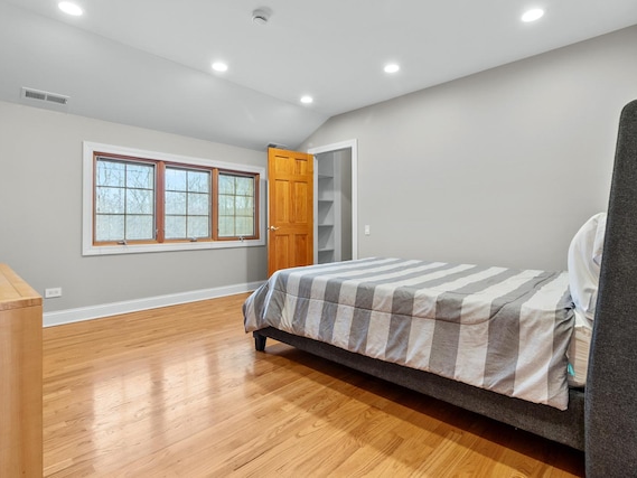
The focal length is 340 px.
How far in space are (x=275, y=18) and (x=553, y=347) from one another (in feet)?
9.04

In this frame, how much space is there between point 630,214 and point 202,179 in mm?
4543

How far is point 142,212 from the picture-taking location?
4.18 meters

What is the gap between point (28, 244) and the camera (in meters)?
3.33

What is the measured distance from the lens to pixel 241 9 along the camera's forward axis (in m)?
2.48

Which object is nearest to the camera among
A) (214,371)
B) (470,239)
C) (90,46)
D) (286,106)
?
(214,371)

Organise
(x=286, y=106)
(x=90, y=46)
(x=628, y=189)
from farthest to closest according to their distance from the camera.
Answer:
(x=286, y=106), (x=90, y=46), (x=628, y=189)

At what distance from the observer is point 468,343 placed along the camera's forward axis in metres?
1.59

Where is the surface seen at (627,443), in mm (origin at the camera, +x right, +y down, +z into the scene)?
(1019, 676, 1125)

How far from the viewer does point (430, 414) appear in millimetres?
1821

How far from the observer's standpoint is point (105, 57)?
121 inches

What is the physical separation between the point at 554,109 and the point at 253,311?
10.4 ft

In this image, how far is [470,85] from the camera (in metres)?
3.56

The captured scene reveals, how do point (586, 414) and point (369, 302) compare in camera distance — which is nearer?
point (586, 414)

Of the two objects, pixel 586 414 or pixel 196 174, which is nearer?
pixel 586 414

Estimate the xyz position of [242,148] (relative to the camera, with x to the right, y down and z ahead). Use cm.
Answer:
(-113, -135, 505)

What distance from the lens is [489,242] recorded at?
345 cm

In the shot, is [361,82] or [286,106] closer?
[361,82]

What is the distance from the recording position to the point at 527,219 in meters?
3.21

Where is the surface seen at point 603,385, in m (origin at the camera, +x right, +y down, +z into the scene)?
(0.97, 0.50, 1.16)

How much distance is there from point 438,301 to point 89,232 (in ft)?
12.1

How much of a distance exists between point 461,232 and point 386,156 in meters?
1.33

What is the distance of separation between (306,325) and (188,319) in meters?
1.91
